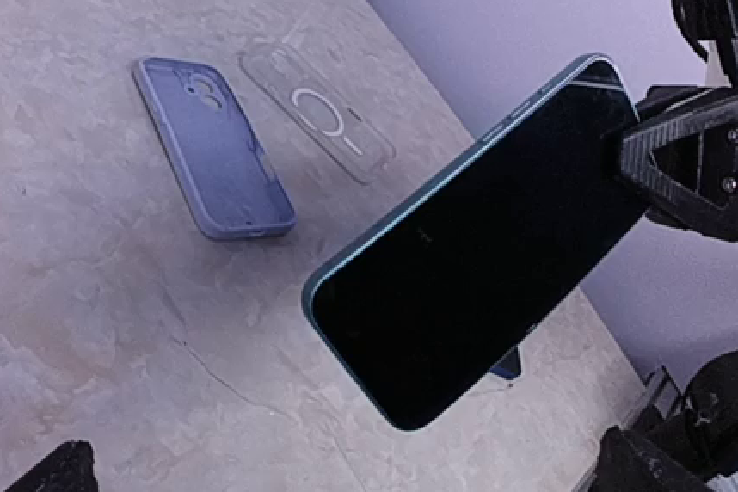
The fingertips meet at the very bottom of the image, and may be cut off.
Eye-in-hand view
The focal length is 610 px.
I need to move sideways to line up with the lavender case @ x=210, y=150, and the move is 8.7cm to the left.
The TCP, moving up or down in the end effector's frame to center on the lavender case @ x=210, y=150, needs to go 7.3cm down.
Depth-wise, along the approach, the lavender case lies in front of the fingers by 30.5cm.
